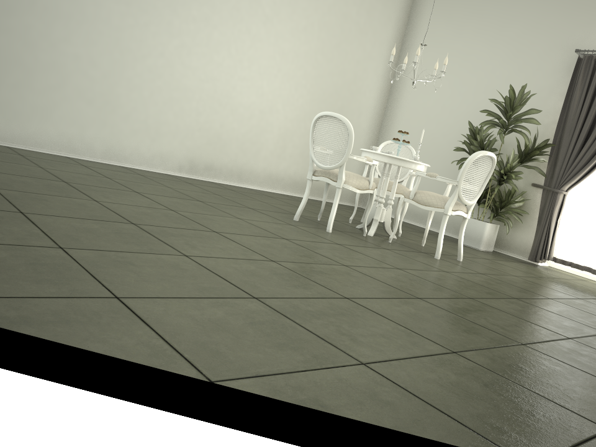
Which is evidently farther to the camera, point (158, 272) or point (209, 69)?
point (209, 69)

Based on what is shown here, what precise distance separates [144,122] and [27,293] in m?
4.76

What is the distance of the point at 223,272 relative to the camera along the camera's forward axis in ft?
8.58

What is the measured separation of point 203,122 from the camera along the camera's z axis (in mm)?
6711

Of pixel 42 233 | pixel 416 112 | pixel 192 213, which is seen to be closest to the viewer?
pixel 42 233

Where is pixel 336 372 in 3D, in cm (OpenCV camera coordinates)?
(12, 46, 176)

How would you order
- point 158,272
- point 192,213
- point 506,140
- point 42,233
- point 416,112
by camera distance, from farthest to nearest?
point 416,112
point 506,140
point 192,213
point 42,233
point 158,272

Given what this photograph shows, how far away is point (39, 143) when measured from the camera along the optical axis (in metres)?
5.52

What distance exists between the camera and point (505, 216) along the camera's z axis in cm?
725

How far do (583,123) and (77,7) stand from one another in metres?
5.81

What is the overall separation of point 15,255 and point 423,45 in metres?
4.57

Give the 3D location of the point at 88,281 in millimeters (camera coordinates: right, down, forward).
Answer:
(-759, 209, 2005)

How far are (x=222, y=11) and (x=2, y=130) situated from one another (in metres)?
2.84

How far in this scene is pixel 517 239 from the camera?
7121 mm

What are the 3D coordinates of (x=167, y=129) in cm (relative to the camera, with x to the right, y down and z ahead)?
(-155, -111, 642)

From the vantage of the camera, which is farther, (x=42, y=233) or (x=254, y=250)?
(x=254, y=250)

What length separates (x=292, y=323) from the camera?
213 centimetres

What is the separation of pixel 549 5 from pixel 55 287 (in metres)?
7.27

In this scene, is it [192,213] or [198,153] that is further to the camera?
[198,153]

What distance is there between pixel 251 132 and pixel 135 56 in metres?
1.87

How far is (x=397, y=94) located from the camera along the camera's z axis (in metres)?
8.69

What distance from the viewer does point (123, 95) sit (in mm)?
5958

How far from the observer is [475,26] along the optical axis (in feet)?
25.5
